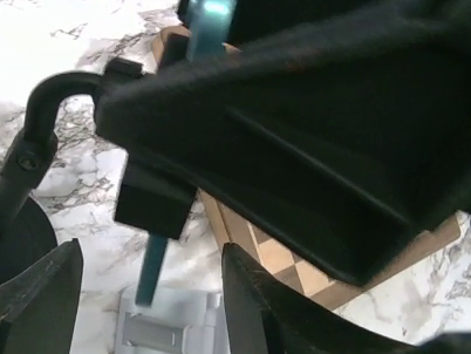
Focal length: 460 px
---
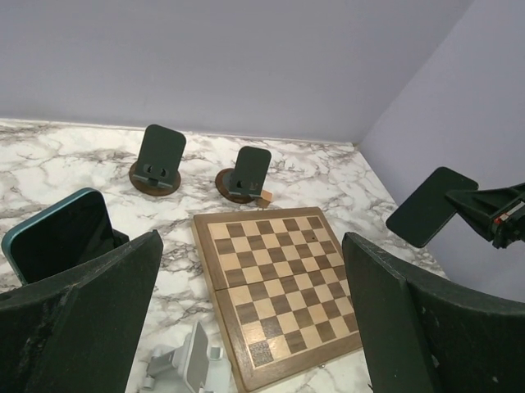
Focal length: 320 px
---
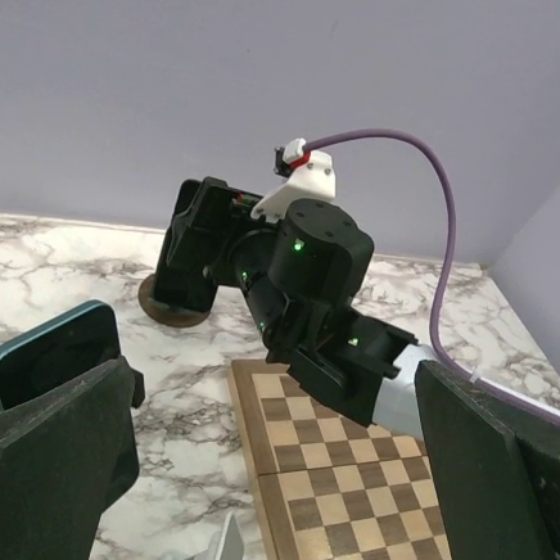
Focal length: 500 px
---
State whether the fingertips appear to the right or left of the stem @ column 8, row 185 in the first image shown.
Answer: Right.
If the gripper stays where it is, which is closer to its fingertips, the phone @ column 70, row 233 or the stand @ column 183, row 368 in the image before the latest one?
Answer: The phone.
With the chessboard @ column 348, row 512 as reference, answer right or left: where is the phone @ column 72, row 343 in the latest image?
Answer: Left.
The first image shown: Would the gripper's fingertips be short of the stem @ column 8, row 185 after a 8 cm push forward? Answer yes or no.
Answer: No.
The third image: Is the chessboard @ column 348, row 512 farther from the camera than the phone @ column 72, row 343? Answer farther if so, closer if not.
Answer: Farther.
